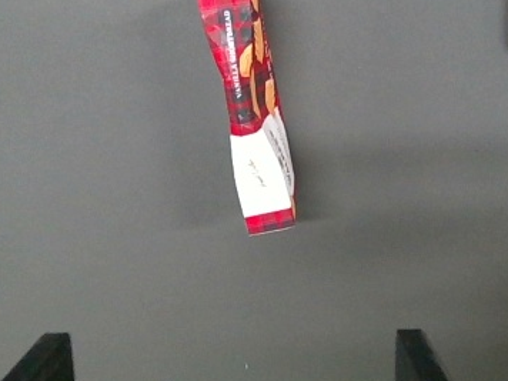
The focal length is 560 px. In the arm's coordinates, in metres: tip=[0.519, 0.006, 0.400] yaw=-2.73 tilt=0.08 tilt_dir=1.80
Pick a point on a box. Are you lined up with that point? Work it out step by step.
Box: pixel (227, 0)
Where the gripper would land: (258, 132)
Error right in the image: about -0.022 m
Error up in the image: about 0.104 m
Image right, in the arm's axes = (cos(yaw), sin(yaw)) = (cos(-2.73), sin(-2.73)) = (-0.916, -0.400)
Image up, in the arm's axes = (-sin(yaw), cos(yaw)) = (0.400, -0.916)
Move = error right * image right + error up * image up = -0.022 * (-0.916, -0.400) + 0.104 * (0.400, -0.916) = (0.062, -0.086) m
Target = tip + move = (0.519, 0.006) + (0.062, -0.086) = (0.581, -0.080) m
Length of the move = sqrt(0.062^2 + (-0.086)^2) = 0.106 m
Lined up (within 0.02 m)? 0.106 >= 0.02, so no
